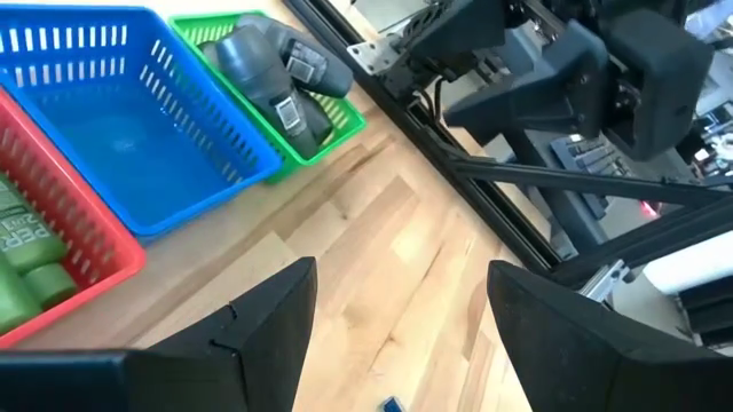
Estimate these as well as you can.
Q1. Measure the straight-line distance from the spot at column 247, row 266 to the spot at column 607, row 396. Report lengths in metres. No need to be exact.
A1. 0.25 metres.

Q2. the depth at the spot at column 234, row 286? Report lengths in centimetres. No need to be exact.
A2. 26 centimetres.

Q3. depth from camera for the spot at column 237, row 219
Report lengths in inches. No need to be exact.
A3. 11 inches.

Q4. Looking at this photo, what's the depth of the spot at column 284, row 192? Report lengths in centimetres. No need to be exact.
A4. 33 centimetres.

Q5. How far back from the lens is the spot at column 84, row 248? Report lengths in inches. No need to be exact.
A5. 7 inches.

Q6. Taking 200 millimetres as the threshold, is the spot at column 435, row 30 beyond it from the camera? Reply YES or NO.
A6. YES.

